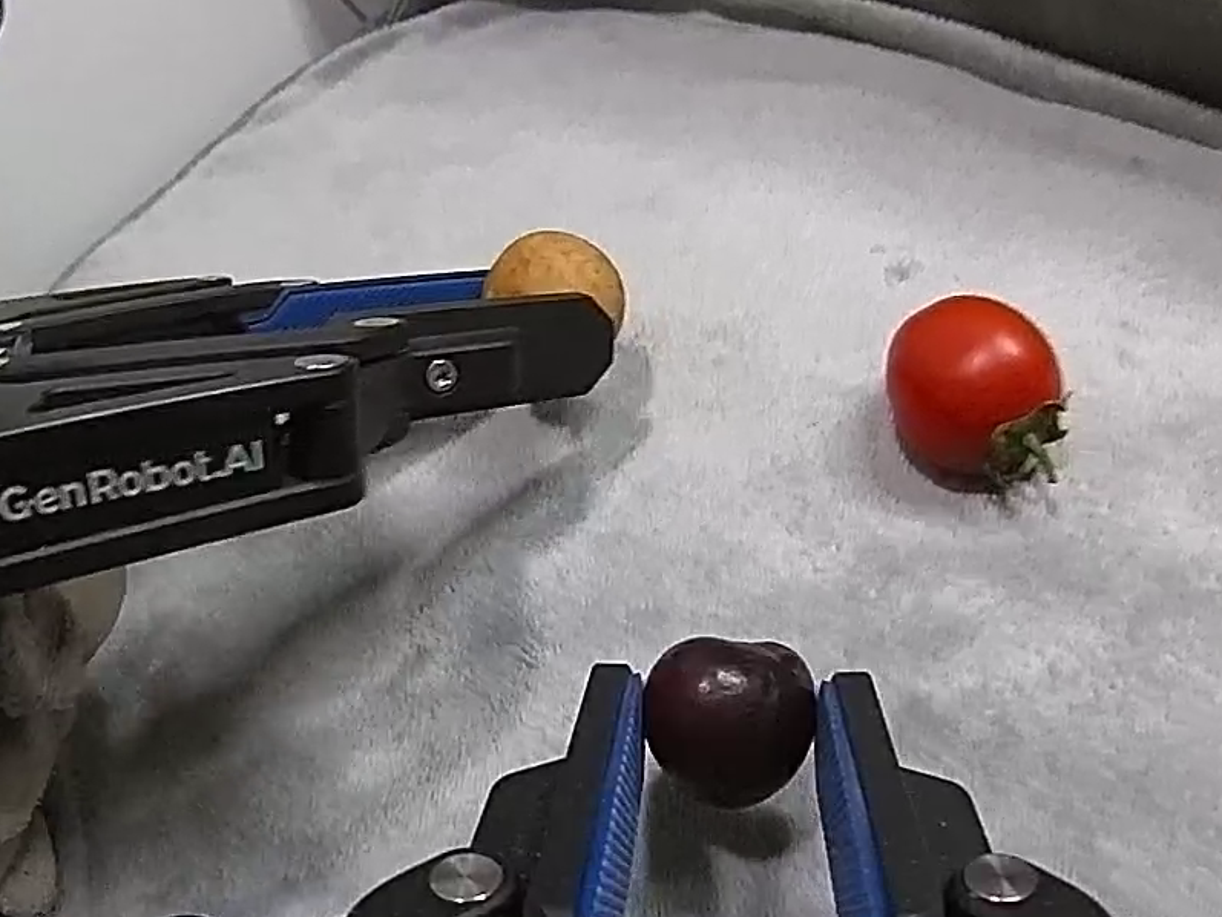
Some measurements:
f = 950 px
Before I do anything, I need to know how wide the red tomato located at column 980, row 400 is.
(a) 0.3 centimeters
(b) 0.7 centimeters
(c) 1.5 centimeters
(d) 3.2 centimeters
(d)
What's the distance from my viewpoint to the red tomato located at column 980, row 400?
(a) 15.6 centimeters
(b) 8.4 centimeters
(a)
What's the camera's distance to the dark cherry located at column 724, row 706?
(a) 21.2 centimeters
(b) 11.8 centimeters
(b)
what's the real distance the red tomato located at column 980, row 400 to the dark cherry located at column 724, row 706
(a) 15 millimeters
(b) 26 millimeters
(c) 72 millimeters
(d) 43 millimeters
(c)
